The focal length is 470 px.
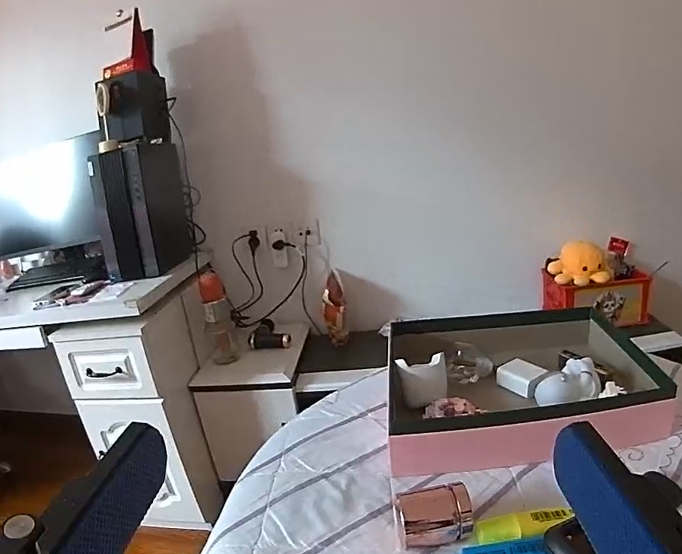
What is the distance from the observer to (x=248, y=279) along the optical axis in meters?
1.532

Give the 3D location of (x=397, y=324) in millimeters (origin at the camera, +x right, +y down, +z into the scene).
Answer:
(72, 60, 594)

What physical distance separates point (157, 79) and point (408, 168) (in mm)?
824

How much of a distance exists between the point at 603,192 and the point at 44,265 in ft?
6.628

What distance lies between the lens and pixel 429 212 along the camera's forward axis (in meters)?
1.456

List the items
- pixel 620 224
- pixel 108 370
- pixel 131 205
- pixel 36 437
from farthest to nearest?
pixel 36 437 → pixel 620 224 → pixel 131 205 → pixel 108 370

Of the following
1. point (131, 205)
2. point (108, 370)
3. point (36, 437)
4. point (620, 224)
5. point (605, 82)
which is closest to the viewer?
point (108, 370)

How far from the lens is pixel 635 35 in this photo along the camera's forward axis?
1248 mm

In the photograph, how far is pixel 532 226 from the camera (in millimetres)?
1443

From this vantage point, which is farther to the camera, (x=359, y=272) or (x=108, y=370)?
(x=359, y=272)

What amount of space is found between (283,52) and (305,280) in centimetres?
74.5

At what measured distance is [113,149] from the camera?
1125 millimetres

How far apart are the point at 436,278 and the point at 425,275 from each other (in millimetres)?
37

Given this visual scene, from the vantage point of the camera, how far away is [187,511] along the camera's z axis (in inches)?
46.25

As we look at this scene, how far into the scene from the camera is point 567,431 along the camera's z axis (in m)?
0.097

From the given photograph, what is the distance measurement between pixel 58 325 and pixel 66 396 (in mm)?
901

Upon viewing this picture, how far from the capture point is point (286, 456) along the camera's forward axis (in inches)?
17.14

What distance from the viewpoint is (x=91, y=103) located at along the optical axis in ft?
4.710

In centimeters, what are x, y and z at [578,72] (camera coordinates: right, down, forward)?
(78.1, -68.5, 130.7)

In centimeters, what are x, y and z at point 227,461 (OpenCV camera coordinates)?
(-34.5, 55.1, 130.3)

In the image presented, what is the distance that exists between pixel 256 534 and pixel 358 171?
4.061ft

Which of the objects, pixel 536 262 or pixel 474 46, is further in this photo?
pixel 536 262

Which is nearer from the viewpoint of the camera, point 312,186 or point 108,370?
point 108,370
